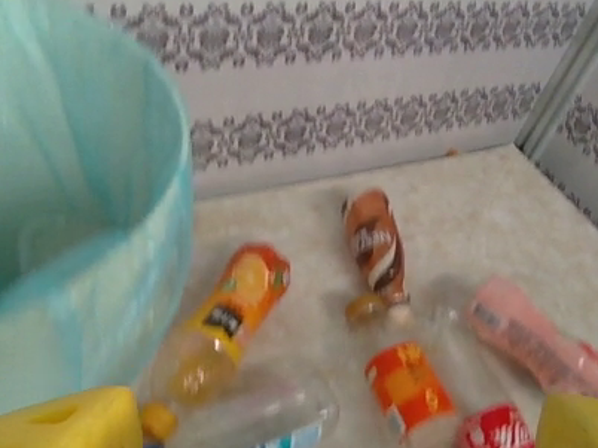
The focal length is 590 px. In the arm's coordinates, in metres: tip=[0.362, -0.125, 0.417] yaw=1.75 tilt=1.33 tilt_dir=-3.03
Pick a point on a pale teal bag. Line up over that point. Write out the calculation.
Pale teal bag: at (33, 164)
Spot straight below the gripper: below the image
Gap right in the image: about -0.161 m
Gap up in the image: about 0.265 m
Image right, in the arm's axes = (cos(yaw), sin(yaw)) = (cos(1.75), sin(1.75)) = (-0.178, 0.984)
Image up, in the arm's axes = (-sin(yaw), cos(yaw)) = (-0.984, -0.178)
Move = gap right * image right + gap up * image up = -0.161 * (-0.178, 0.984) + 0.265 * (-0.984, -0.178) = (-0.232, -0.206) m
New position = tip + move = (0.362, -0.125) + (-0.232, -0.206) = (0.130, -0.331) m
Distance to move = sqrt((-0.232)^2 + (-0.206)^2) = 0.310 m
Lined up before the move (within 0.02 m)? 0.310 >= 0.02, so no
